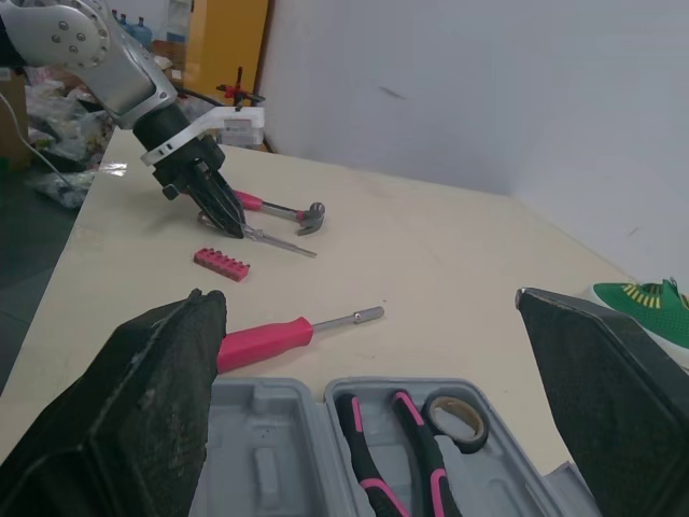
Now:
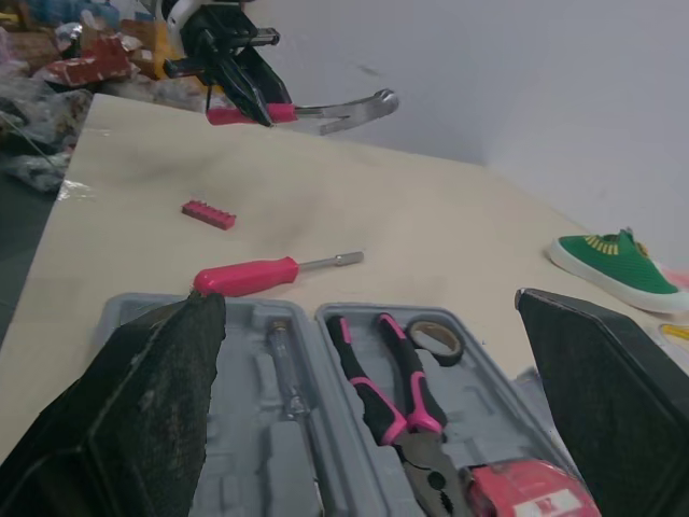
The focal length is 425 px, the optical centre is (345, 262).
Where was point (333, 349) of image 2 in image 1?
[342, 441]
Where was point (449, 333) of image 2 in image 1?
[472, 411]
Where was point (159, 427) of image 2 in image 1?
on the gripper
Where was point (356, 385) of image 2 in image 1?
[368, 489]
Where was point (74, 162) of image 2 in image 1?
[87, 205]
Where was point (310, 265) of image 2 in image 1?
[326, 325]
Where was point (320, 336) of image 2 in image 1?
[328, 424]
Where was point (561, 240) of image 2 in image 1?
[597, 288]
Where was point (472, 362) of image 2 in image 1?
[497, 448]
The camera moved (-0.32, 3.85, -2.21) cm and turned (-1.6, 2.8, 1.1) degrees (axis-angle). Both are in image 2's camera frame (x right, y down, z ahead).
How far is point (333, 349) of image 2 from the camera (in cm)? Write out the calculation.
Same point in image 1: (342, 441)
Lens distortion: small
With the camera's turn undone = (342, 441) rotated by (1.6, -2.8, -1.1) degrees = (325, 428)
Parallax in y = 428 - 349 = 79 px
Pixels from centre = 428 - 262 = 166 px
Depth = (focal length * move down - pixels from centre * move ahead) / parallax = (425 * 3.85 - 166 * (-2.21)) / 79 = (1636.25 - (-366.86)) / 79 = 2003.11 / 79 = 25.4 cm
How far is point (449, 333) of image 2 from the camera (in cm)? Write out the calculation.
Same point in image 1: (472, 411)
Lens distortion: small
With the camera's turn undone = (472, 411) rotated by (1.6, -2.8, -1.1) degrees = (451, 394)
Parallax in y = 394 - 333 = 61 px
Pixels from centre = 394 - 262 = 132 px
Depth = (focal length * move down - pixels from centre * move ahead) / parallax = (425 * 3.85 - 132 * (-2.21)) / 61 = (1636.25 - (-291.72)) / 61 = 1927.97 / 61 = 31.6 cm
